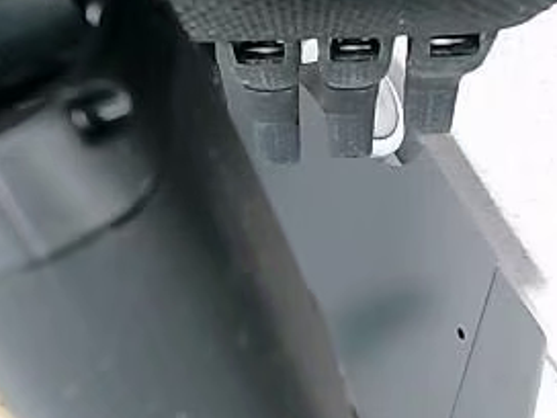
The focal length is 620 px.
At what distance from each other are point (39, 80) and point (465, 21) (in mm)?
58

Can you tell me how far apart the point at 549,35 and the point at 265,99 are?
482 mm

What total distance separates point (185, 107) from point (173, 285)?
0.063 feet

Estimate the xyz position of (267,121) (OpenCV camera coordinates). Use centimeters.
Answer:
(-0.4, -2.4, 17.1)

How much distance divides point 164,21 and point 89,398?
0.042 metres

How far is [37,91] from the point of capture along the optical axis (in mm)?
57

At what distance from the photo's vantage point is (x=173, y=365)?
0.070m

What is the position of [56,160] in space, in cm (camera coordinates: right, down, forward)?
(-2.1, -0.4, 5.6)

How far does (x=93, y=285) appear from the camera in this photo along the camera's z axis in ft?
0.206

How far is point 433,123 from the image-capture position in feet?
0.571

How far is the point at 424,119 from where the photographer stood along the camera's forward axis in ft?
0.566

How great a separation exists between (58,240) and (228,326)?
0.076 ft

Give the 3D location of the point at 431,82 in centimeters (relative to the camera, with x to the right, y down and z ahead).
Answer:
(3.7, -3.1, 15.3)

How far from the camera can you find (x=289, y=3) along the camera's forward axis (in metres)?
0.079

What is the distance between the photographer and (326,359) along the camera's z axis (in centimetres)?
9.1

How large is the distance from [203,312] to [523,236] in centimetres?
66.0

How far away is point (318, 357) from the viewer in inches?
3.48

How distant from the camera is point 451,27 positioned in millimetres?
90
